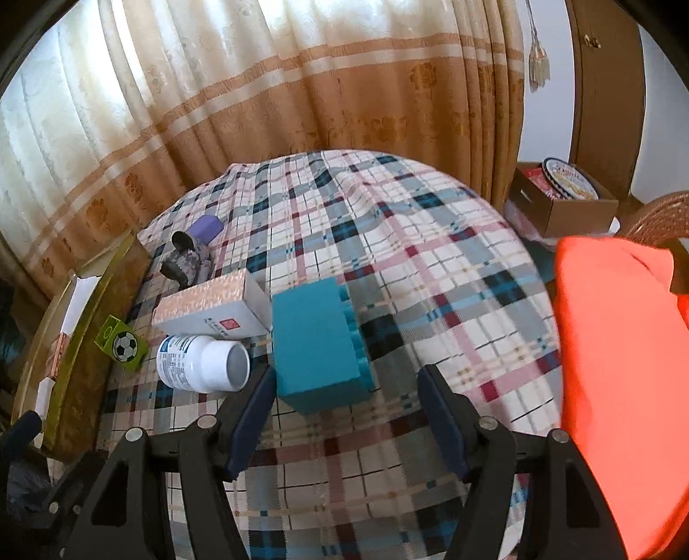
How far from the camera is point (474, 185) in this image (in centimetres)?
67.5

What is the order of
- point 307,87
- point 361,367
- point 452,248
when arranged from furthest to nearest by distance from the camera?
point 307,87 > point 452,248 > point 361,367

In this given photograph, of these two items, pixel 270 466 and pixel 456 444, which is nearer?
pixel 456 444

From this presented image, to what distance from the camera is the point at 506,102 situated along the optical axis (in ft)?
1.616

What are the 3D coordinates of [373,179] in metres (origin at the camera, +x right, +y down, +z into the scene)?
(0.030, -0.106, 0.268)

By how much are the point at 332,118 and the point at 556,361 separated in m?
0.597

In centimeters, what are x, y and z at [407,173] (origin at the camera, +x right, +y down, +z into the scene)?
(6.6, -11.2, 26.2)

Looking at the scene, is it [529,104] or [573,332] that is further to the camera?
[529,104]

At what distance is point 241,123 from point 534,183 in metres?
0.823

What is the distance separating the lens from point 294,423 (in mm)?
125

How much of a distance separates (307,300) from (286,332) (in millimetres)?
21

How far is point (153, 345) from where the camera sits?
0.190 m

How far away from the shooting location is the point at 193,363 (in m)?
0.128

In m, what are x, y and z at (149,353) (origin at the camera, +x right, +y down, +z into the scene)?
(-0.174, 0.062, 0.185)

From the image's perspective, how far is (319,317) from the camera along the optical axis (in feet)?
0.420

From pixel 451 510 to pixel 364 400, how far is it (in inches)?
2.73

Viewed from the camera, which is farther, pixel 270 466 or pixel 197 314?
pixel 197 314

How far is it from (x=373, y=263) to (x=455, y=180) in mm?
136

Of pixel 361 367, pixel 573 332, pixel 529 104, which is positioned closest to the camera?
pixel 361 367

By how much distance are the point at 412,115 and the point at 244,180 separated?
50.1 cm

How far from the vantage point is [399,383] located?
124 mm

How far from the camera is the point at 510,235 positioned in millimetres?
172

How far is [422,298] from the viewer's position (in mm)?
155
